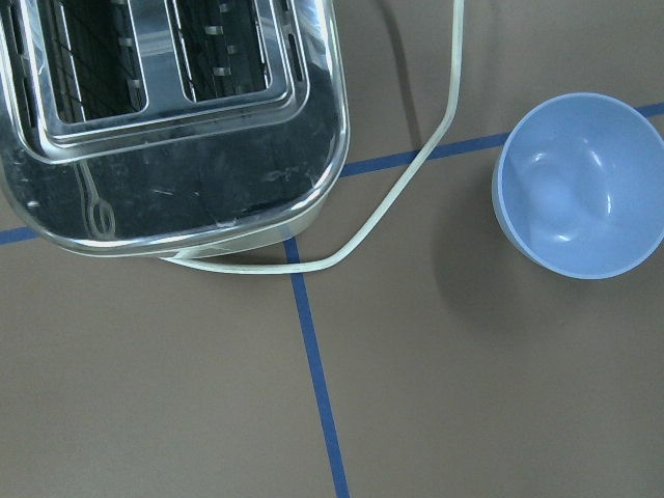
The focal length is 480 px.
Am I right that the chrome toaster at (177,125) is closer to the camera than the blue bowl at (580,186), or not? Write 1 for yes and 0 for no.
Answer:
1
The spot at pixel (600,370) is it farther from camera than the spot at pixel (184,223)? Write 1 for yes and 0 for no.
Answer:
1
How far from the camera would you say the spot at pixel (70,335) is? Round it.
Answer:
37 centimeters
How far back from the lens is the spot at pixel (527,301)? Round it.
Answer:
40 centimeters
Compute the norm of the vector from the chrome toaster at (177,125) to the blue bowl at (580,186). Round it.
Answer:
33 centimeters
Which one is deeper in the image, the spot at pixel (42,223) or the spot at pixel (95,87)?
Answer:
the spot at pixel (95,87)
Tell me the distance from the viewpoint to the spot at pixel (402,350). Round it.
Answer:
39 centimeters
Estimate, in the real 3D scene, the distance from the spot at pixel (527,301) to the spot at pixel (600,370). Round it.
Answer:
9 centimeters
